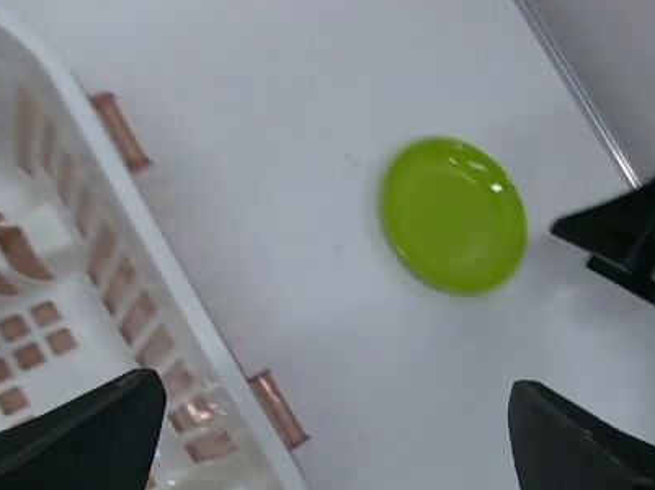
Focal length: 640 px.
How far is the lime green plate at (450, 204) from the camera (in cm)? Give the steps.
True size ~ 15.1 cm
Edge pixels: (406, 146), (498, 283)
Size in the image = sqrt((498 - 406)**2 + (283 - 146)**2) = 165 px
Distance from the camera = focal length * true size / size in the image = 640 * 15.1 / 165 = 58.6 cm
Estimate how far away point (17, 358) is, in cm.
42.1
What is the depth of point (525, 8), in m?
0.715
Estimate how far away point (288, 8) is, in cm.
58.9
